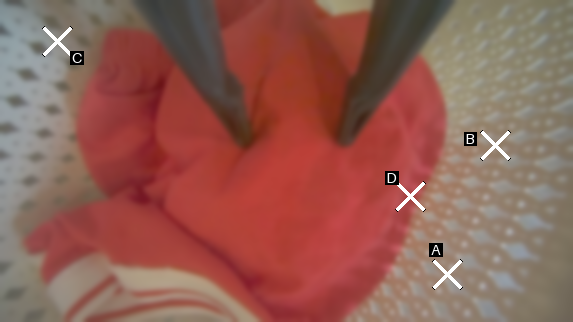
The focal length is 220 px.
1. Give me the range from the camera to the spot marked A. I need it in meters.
0.095 m.
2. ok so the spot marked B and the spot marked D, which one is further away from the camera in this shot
The spot marked D.
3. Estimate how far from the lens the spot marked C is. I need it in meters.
0.092 m.
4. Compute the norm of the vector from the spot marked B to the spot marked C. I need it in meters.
0.210 m.
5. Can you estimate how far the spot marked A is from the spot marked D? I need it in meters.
0.044 m.
